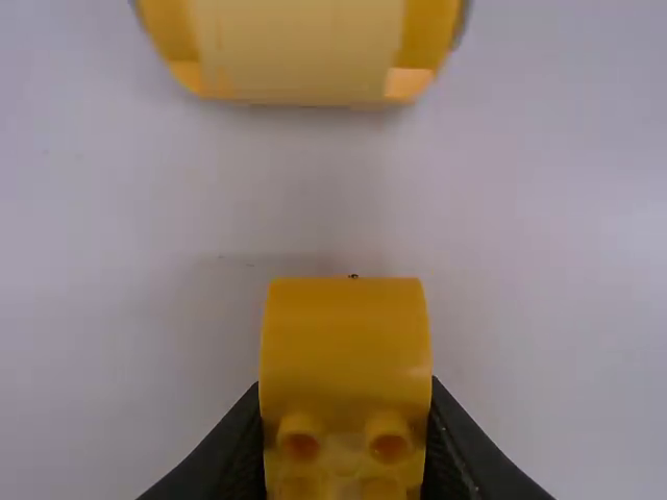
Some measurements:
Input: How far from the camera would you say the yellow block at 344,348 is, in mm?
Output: ~74 millimeters.
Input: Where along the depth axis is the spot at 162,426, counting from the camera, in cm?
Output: ~11.1 centimeters.
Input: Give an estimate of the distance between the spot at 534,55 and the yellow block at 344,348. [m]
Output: ~0.085 meters.
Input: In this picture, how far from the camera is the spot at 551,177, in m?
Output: ~0.104 meters.
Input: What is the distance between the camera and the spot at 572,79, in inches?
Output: ~4.0 inches.
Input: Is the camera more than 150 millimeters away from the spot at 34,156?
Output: No.
